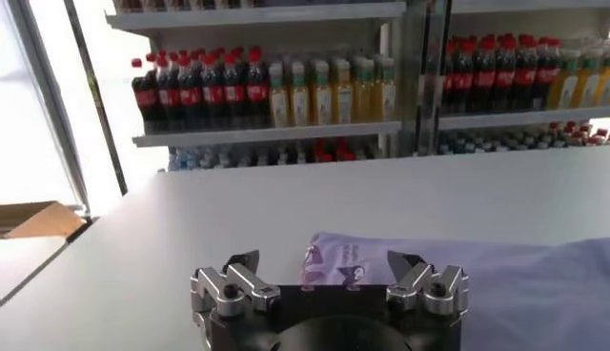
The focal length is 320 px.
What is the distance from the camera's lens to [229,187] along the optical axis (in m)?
0.476

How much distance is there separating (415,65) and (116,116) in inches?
56.95

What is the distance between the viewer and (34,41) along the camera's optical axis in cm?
149.7

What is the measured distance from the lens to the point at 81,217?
188.2 centimetres

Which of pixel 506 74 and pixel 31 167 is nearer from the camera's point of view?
pixel 506 74

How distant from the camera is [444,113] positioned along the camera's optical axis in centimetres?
109.0

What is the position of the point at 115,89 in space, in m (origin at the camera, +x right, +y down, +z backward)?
(-0.939, -0.452, -1.548)

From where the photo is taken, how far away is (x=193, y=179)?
0.506 meters

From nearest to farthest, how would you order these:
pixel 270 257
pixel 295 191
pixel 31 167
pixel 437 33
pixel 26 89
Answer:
1. pixel 270 257
2. pixel 295 191
3. pixel 437 33
4. pixel 26 89
5. pixel 31 167

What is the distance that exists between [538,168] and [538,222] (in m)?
0.177

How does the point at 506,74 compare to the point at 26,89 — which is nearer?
the point at 506,74

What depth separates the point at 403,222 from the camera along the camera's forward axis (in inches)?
14.62

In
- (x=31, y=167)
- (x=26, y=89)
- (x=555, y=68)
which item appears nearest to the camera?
(x=555, y=68)

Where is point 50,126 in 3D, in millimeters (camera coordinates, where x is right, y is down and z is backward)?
(-1359, -287, -1658)

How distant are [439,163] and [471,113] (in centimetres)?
69.1

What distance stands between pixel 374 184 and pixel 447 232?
0.456 feet

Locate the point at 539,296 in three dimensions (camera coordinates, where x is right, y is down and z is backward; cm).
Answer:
(19.4, 9.5, -25.7)

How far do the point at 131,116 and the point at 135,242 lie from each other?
146.9 centimetres

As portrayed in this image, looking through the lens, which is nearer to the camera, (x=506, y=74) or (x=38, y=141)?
(x=506, y=74)

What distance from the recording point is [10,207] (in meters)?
1.823

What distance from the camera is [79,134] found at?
5.631 ft

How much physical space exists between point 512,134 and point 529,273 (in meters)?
1.290

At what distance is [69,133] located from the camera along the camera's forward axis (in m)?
1.684
